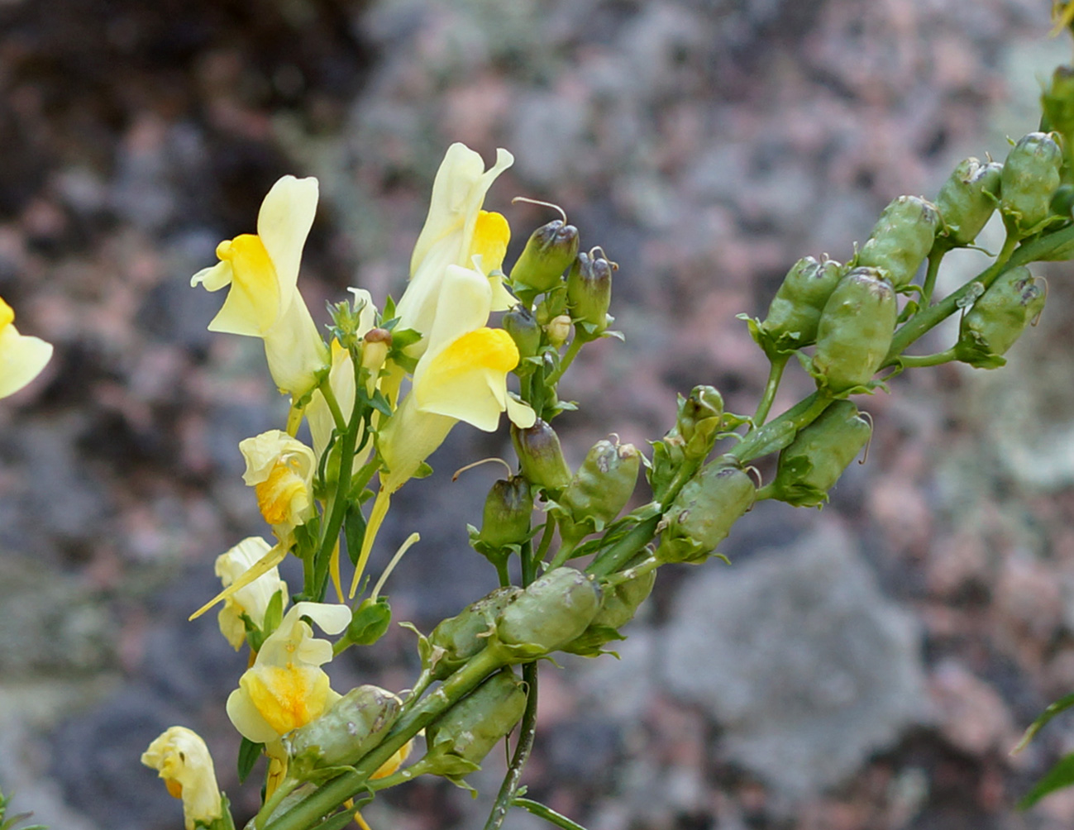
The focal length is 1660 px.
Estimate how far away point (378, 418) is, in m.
0.130
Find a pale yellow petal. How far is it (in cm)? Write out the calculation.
Location: (288, 226)
Opposite edges: (284, 304), (292, 176)
Size in the image = sqrt((292 - 284)**2 + (304 - 176)**2) = 128 px
True size ~ 1.0 cm
Depth = focal length * true size / size in the image = 1660 * 1.0 / 128 = 13.0 cm
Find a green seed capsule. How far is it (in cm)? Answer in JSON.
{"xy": [855, 331], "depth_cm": 12.0}
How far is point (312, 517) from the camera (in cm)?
12.8
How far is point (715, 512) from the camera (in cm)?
11.9
